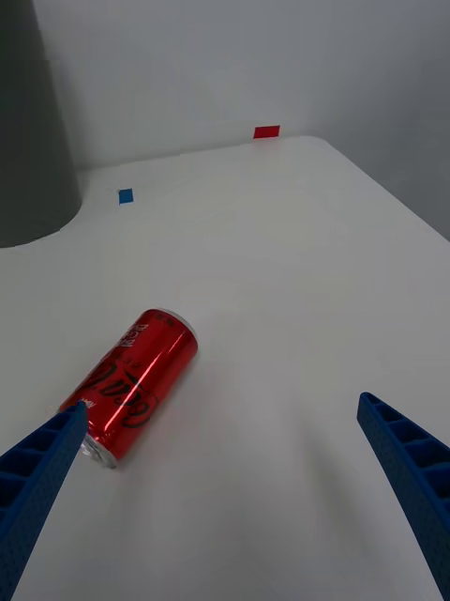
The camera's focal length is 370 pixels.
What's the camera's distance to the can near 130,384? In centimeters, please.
Somewhere near 23.4 cm.
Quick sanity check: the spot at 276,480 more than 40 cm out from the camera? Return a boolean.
False
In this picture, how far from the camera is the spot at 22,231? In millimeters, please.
419 mm.
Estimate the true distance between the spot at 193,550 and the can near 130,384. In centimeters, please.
Roughly 10.2 cm in a straight line.
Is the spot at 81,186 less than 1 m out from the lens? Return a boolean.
True
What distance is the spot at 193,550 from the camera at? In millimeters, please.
209 mm from the camera.
